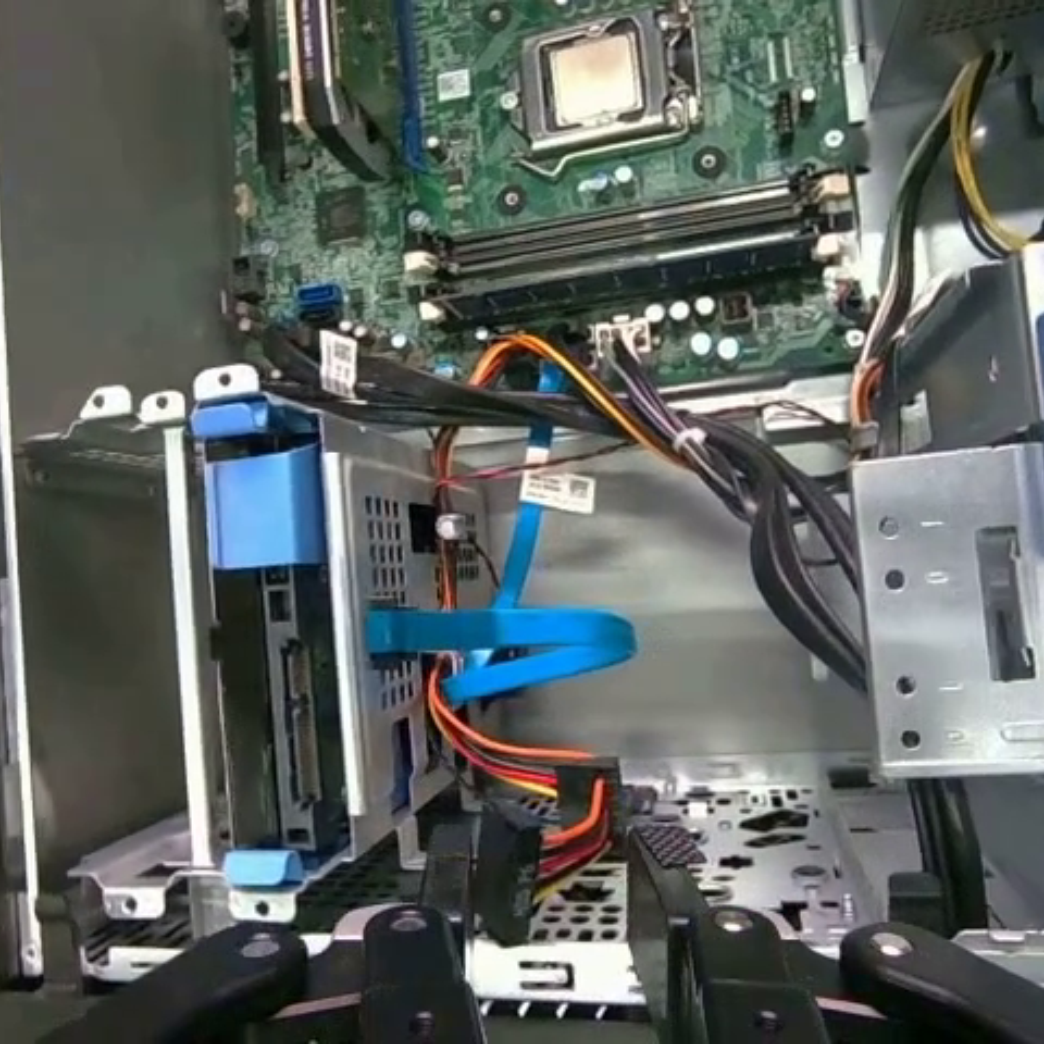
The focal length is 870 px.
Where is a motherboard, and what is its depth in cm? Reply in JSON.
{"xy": [575, 172], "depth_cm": 33.4}
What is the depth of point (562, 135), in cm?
33.0
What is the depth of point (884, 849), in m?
0.23
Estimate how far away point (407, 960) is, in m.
0.11
